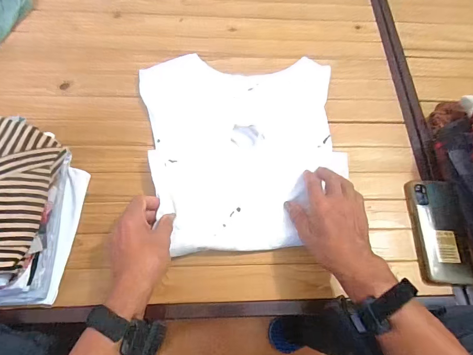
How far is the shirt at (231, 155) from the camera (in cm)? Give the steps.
Opposite edges: (148, 156), (347, 156)
True size ≈ 32.8 cm
Apparent size = 347 - 148 = 199 px
Focal length ≈ 320 px
Distance from the camera = focal length · true size / apparent size = 320 · 32.8 / 199 = 52.7 cm
